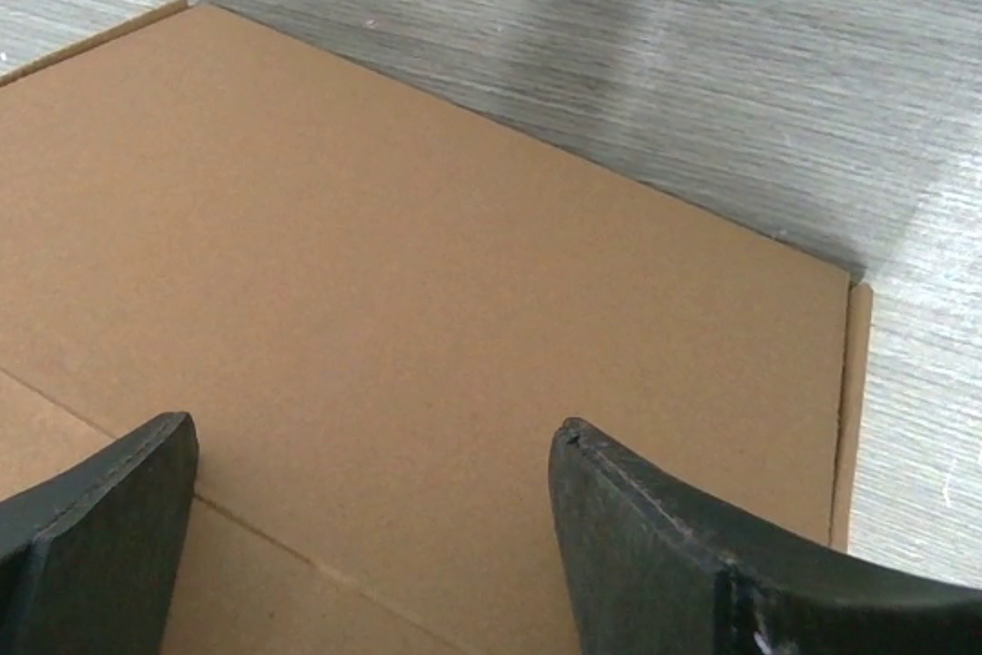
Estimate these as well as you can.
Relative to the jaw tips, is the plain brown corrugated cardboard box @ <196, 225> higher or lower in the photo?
higher
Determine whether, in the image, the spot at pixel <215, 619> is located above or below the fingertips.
below
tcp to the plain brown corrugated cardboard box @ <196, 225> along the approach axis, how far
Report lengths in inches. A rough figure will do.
roughly 3 in
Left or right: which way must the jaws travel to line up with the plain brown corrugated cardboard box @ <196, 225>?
left
